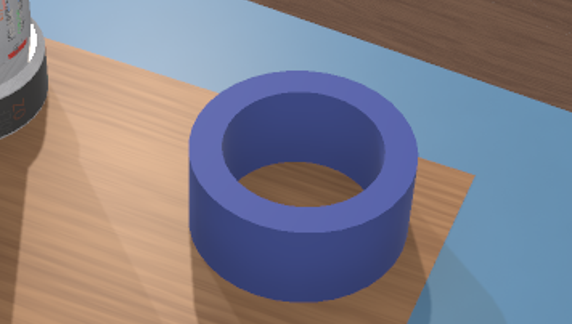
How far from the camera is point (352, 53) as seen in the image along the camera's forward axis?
83.2 cm

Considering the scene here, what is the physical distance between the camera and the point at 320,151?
76.4 centimetres

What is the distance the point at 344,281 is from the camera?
27.70 inches

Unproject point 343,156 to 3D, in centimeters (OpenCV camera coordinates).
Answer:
(2.8, -0.3, 75.9)

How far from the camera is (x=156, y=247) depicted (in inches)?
28.65

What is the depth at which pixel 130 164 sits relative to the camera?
2.512 feet

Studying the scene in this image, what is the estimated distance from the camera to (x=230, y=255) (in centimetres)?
70.1

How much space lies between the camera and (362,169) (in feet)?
2.470

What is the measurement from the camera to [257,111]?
73.8cm

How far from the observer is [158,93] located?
80.3cm
